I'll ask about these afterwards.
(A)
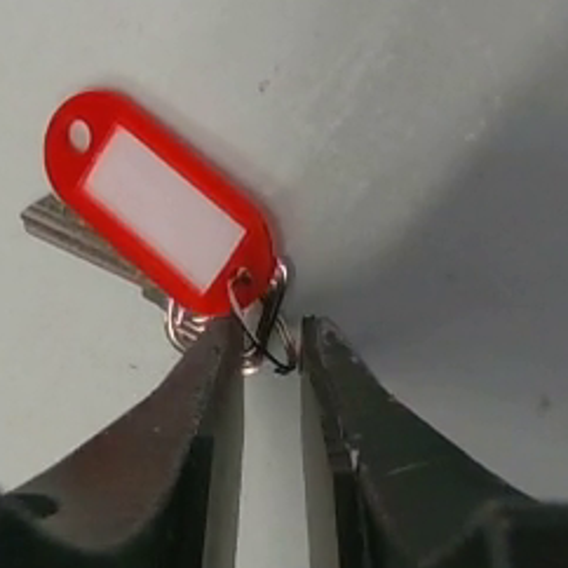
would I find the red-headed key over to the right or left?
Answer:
left
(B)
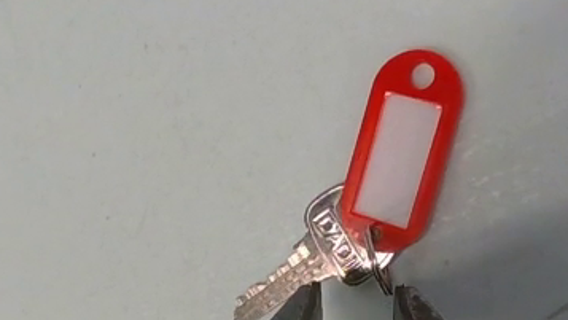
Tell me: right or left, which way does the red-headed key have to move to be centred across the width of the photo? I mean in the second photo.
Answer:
left
